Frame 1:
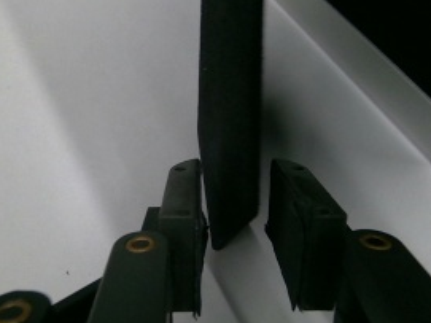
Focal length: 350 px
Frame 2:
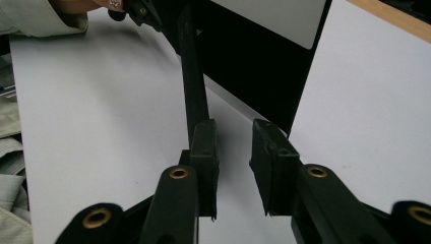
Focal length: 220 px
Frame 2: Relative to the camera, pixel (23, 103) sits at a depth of 246mm.
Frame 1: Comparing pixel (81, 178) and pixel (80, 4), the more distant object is pixel (80, 4).
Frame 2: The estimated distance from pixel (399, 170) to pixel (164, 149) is 219mm.
